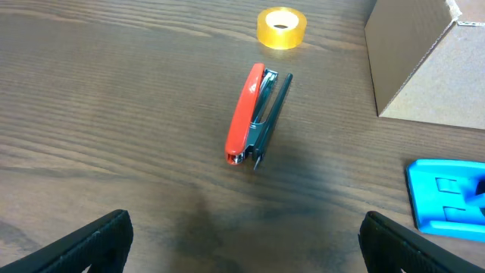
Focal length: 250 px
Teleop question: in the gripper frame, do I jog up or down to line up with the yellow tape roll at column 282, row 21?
Up

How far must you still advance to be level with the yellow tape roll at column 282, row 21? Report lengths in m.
0.241 m

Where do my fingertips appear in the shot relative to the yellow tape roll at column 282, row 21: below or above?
Below

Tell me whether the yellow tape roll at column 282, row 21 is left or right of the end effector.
Right

